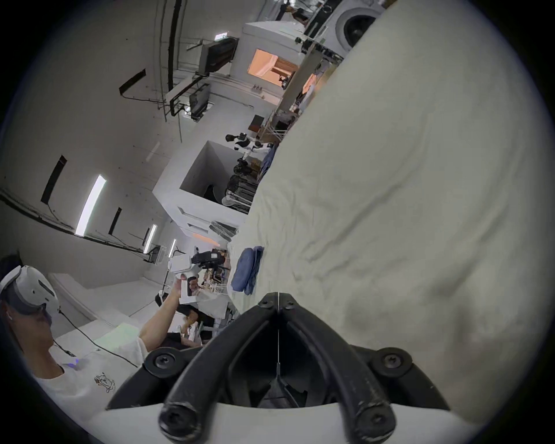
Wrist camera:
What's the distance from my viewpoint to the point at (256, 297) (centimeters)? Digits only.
44.8

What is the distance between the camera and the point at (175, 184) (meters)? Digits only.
3.978

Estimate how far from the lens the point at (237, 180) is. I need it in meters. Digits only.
4.893

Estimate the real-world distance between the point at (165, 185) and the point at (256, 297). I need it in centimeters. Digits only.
476.5

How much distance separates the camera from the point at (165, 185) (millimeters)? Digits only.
3864

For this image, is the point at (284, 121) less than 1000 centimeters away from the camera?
yep

